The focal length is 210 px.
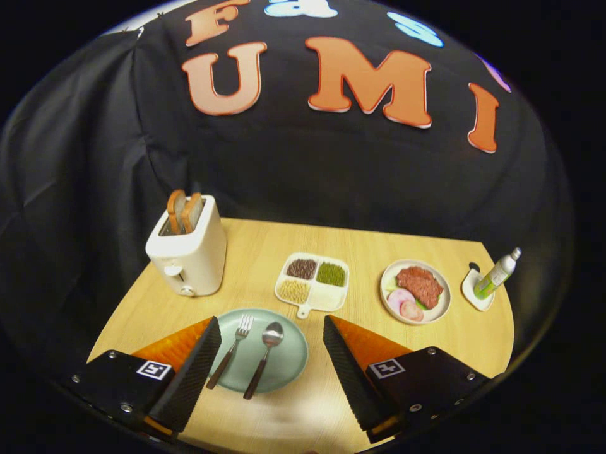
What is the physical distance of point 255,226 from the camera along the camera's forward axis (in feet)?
2.24

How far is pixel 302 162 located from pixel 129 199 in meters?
0.70

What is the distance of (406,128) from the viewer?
0.49 m

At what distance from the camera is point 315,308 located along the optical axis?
39.6 centimetres

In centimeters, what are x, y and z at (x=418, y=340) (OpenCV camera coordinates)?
(26.4, 27.1, 32.9)

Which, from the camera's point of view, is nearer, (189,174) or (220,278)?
(220,278)

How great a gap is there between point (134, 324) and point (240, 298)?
275mm

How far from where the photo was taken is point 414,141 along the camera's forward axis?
50.7 cm

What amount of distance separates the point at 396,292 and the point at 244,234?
48.4 centimetres

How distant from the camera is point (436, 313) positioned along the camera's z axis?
0.38m

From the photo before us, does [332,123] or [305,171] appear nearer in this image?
[332,123]

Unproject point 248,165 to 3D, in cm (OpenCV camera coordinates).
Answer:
(-18.3, -24.8, 67.3)

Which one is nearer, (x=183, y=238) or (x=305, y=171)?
(x=183, y=238)

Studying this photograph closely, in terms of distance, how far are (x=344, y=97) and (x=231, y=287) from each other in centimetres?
65.0

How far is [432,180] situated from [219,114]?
0.74m

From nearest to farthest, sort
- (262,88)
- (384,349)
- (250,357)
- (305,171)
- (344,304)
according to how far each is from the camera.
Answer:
(384,349), (250,357), (344,304), (262,88), (305,171)

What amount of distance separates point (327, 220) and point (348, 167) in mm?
246

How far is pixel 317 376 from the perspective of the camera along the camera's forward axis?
27.3 centimetres

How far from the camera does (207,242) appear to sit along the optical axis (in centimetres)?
36.4

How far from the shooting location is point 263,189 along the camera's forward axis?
731mm

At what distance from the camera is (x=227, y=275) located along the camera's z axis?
479 mm

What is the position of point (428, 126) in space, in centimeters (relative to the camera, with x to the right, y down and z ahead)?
(38.7, -34.1, 45.9)

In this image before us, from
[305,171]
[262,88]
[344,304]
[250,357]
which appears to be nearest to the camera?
[250,357]
